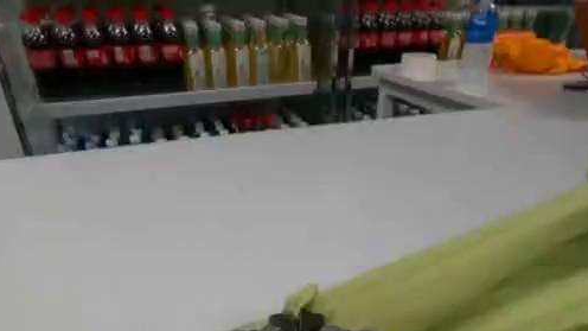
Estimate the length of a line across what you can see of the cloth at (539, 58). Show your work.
Real size ≈ 9.1 cm
Edge pixels: (539, 38), (539, 72)
Size in the image = 72 - 38 = 34 px
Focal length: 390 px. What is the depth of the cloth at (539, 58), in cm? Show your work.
Distance = focal length · real size / size in the image = 390 · 9.1 / 34 = 104.4 cm
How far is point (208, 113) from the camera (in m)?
1.487
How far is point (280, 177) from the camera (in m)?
0.472
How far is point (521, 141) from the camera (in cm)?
57.6
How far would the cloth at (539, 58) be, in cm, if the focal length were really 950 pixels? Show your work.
Distance = focal length · real size / size in the image = 950 · 9.1 / 34 = 254.3 cm
